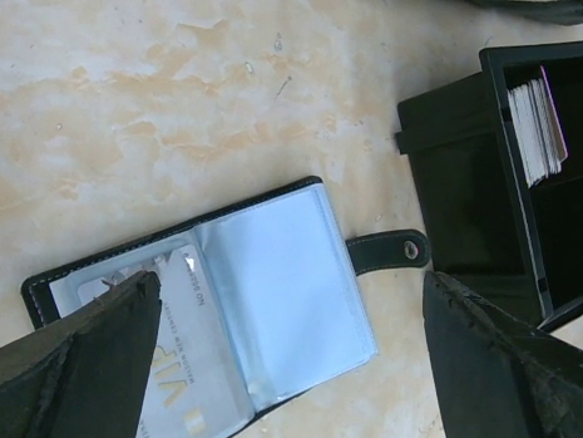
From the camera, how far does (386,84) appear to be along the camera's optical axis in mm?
337

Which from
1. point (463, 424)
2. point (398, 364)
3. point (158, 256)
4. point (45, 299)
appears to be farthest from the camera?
point (398, 364)

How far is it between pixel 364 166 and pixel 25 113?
0.183 metres

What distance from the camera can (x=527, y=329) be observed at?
0.105m

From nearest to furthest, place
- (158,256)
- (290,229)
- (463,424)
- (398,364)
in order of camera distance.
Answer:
(463,424), (158,256), (290,229), (398,364)

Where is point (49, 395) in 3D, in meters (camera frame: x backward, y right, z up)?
(-0.082, -0.037, -0.027)

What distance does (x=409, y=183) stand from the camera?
0.342m

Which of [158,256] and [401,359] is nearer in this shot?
[158,256]

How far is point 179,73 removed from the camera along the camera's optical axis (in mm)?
263

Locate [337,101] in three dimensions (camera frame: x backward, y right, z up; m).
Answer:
(-0.315, 0.027, 0.069)

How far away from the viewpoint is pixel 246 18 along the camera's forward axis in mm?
286

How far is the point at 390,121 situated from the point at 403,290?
10.5 centimetres

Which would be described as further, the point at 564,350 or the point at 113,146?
the point at 113,146

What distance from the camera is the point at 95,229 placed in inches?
9.29

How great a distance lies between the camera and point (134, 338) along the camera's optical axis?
125mm

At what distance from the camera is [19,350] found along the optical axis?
9.1 centimetres

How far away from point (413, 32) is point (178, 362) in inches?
10.03

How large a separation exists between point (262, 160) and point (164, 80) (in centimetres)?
6.3

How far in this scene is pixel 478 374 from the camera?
106 millimetres

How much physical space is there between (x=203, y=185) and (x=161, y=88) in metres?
0.050

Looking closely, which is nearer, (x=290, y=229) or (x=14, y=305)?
(x=14, y=305)

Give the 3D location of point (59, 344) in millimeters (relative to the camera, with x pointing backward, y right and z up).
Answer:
(-94, -40, -22)

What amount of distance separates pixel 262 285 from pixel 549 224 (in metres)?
0.232
